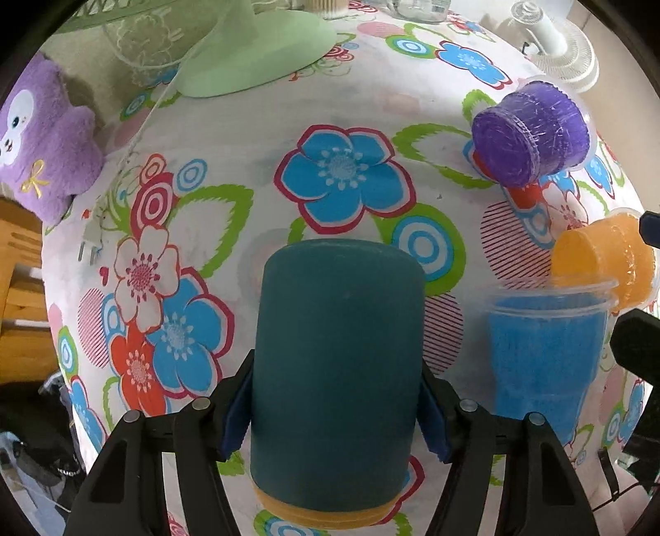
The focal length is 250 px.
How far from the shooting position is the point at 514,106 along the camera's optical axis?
3.53 inches

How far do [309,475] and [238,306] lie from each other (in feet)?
0.311

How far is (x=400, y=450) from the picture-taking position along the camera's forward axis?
0.077m

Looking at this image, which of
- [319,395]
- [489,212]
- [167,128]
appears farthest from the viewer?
[167,128]

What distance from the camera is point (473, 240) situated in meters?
0.131

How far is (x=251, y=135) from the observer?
0.149 meters

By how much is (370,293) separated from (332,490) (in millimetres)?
70

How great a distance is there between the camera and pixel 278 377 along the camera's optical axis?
7.7 cm

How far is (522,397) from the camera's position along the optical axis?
0.078 meters

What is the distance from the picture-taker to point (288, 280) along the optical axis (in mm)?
82

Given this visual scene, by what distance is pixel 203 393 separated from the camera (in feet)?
0.418

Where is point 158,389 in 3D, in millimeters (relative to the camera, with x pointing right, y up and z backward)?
(-115, -67, -129)

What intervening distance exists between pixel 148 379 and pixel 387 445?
0.154 meters

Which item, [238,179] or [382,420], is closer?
[382,420]

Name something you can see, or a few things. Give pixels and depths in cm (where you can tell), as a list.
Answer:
- blue cup [545,363]
- dark teal cup [336,371]: 7.4 cm
- flowered tablecloth [248,136]: 14.9 cm

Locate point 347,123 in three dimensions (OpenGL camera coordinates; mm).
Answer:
(10, 112, -146)

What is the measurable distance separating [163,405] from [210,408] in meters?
0.100

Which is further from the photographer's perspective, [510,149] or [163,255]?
[163,255]
